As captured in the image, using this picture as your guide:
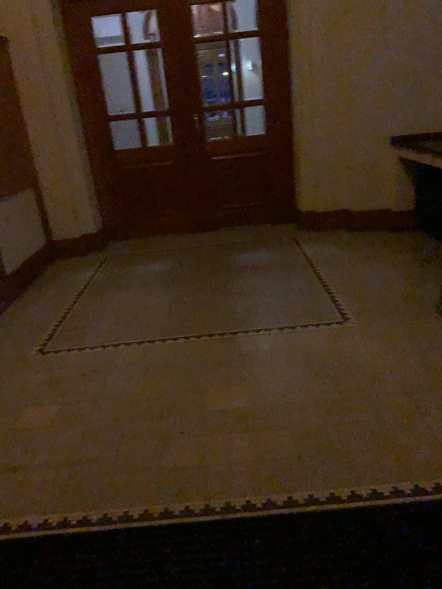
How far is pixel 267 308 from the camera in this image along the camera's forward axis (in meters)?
3.62

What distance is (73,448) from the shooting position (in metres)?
2.30

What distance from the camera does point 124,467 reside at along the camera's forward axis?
7.03 ft

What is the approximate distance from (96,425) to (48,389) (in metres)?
0.56

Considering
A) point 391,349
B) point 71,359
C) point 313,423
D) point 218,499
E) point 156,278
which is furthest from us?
point 156,278

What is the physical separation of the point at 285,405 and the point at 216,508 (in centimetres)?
74

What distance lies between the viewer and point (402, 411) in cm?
232

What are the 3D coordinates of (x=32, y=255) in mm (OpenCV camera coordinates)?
(-1813, -316, 4738)

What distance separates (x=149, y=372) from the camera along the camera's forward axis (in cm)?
290

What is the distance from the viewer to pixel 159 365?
9.75ft

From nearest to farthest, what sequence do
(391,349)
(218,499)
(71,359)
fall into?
(218,499) < (391,349) < (71,359)

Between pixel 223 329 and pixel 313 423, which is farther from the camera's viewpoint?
pixel 223 329

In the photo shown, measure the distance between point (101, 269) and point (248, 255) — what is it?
150 cm

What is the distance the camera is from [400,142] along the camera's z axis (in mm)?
4848

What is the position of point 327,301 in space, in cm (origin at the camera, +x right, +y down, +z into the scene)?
(79, 10, 363)

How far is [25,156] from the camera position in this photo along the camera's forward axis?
15.5 ft

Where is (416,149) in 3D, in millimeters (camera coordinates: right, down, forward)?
(1878, -1323, 4684)

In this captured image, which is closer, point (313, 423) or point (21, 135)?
point (313, 423)

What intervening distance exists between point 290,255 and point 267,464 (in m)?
2.94

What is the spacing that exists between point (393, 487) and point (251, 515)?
56 cm

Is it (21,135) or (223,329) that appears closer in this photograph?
(223,329)

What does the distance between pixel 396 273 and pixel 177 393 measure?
2.24 meters

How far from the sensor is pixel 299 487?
1.93 metres
